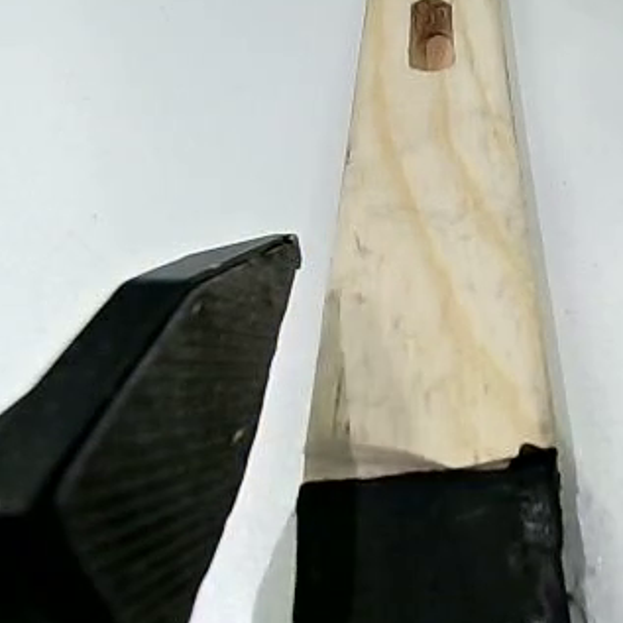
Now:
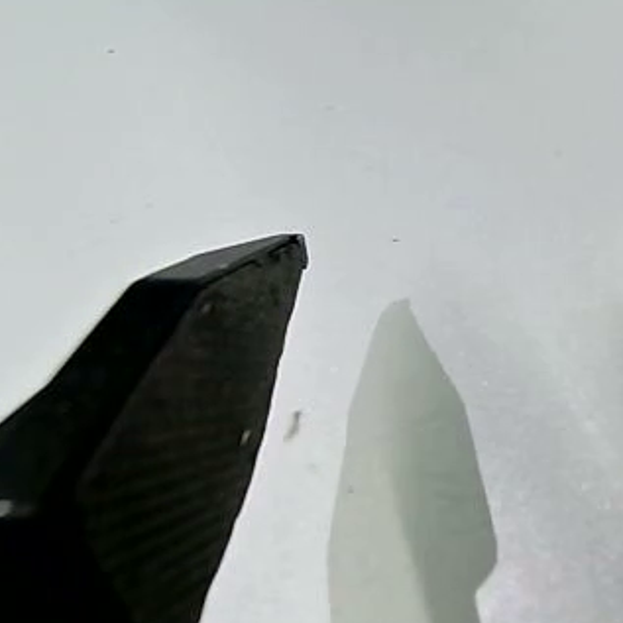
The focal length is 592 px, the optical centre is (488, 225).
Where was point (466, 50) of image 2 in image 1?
[242, 69]
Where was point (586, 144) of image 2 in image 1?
[308, 167]
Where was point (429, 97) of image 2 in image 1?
[192, 99]
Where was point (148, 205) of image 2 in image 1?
out of view
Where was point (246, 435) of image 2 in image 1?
on the gripper
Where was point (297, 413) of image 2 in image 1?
out of view
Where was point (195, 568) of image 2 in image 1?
on the gripper
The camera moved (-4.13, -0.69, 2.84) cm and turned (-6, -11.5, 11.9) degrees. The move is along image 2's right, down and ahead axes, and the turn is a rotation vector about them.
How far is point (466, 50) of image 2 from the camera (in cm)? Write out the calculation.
Same point in image 1: (242, 69)
Lens distortion: small
Corrected for the turn = (242, 69) rotated by (6, 11.5, -11.9) degrees = (335, 54)
Disparity in x = 335 − 466 = -131 px
Pixels from centre = 335 − 488 = -153 px
Depth = (focal length × move right − pixels from centre × move ahead) / disparity = (592 × (-4.13) − (-153) × 2.84) / (-131) = (-2444.96 − (-434.52)) / (-131) = -2010.44 / (-131) = 15.3 cm
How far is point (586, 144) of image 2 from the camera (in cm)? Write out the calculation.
Same point in image 1: (308, 167)
Lens distortion: small
Corrected for the turn = (308, 167) rotated by (6, 11.5, -11.9) degrees = (416, 133)
Disparity in x = 416 − 586 = -170 px
Pixels from centre = 416 − 488 = -72 px
Depth = (focal length × move right − pixels from centre × move ahead) / disparity = (592 × (-4.13) − (-72) × 2.84) / (-170) = (-2444.96 − (-204.48)) / (-170) = -2240.48 / (-170) = 13.2 cm
